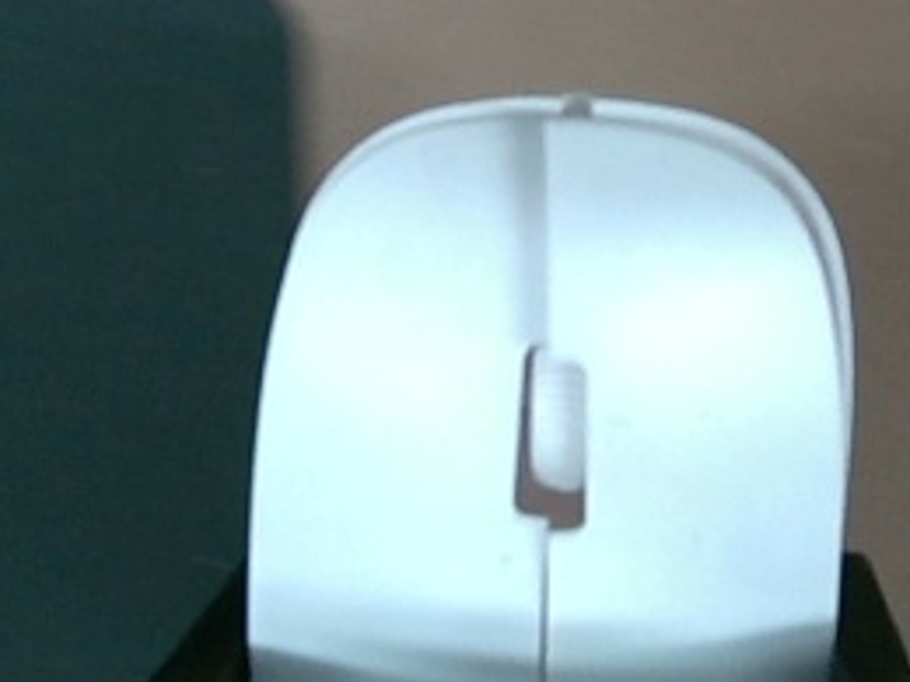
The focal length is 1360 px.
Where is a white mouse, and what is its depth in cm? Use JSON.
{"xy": [551, 442], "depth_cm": 12.3}
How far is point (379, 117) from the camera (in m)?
0.238
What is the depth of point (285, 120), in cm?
23.8
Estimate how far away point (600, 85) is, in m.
0.237
